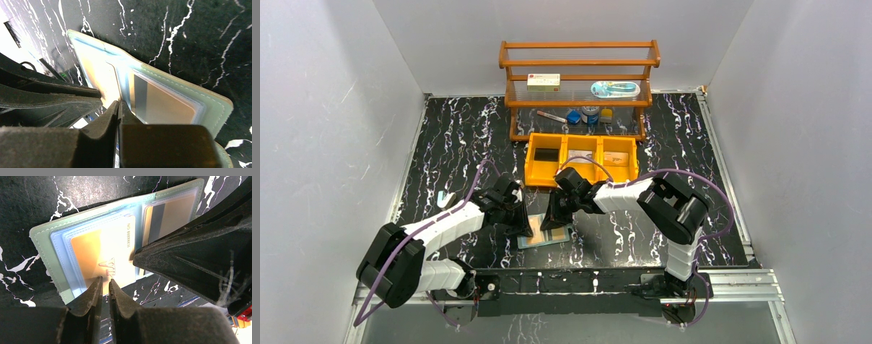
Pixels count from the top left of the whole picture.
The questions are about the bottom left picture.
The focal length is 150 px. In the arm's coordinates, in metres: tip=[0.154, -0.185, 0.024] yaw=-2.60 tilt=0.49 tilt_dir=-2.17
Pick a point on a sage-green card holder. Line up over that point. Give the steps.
Sage-green card holder: at (40, 243)
Spot straight below the gripper: (103, 277)
Error right in the picture ≈ -0.046 m
Error up in the picture ≈ 0.049 m
Picture right, in the arm's axes = (cos(yaw), sin(yaw)) = (cos(-2.60), sin(-2.60)) = (-0.857, -0.516)
Picture up, in the arm's axes = (-sin(yaw), cos(yaw)) = (0.516, -0.857)
Move = error right × picture right + error up × picture up = -0.046 × (-0.857, -0.516) + 0.049 × (0.516, -0.857) = (0.065, -0.018) m
Target = tip + move = (0.154, -0.185) + (0.065, -0.018) = (0.219, -0.203) m
Distance to move = √(0.065² + (-0.018)²) = 0.067 m
Lined up to begin with (within 0.02 m)? 0.067 ≥ 0.02, so no
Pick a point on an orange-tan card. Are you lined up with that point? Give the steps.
Orange-tan card: at (101, 253)
Spot straight below the gripper: (103, 277)
Error right in the picture ≈ 0.000 m
Error up in the picture ≈ 0.029 m
Picture right, in the arm's axes = (cos(yaw), sin(yaw)) = (cos(-2.60), sin(-2.60)) = (-0.857, -0.516)
Picture up, in the arm's axes = (-sin(yaw), cos(yaw)) = (0.516, -0.857)
Move = error right × picture right + error up × picture up = 0.000 × (-0.857, -0.516) + 0.029 × (0.516, -0.857) = (0.015, -0.025) m
Target = tip + move = (0.154, -0.185) + (0.015, -0.025) = (0.169, -0.210) m
Distance to move = √(0.015² + (-0.025)²) = 0.029 m
Lined up (within 0.02 m)? 0.029 ≥ 0.02, so no
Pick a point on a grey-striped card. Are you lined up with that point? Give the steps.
Grey-striped card: at (168, 214)
Spot straight below the gripper: (103, 277)
Error right in the picture ≈ 0.072 m
Error up in the picture ≈ 0.051 m
Picture right, in the arm's axes = (cos(yaw), sin(yaw)) = (cos(-2.60), sin(-2.60)) = (-0.857, -0.516)
Picture up, in the arm's axes = (-sin(yaw), cos(yaw)) = (0.516, -0.857)
Move = error right × picture right + error up × picture up = 0.072 × (-0.857, -0.516) + 0.051 × (0.516, -0.857) = (-0.035, -0.081) m
Target = tip + move = (0.154, -0.185) + (-0.035, -0.081) = (0.119, -0.266) m
Distance to move = √((-0.035)² + (-0.081)²) = 0.088 m
Lined up (within 0.02 m)? 0.088 ≥ 0.02, so no
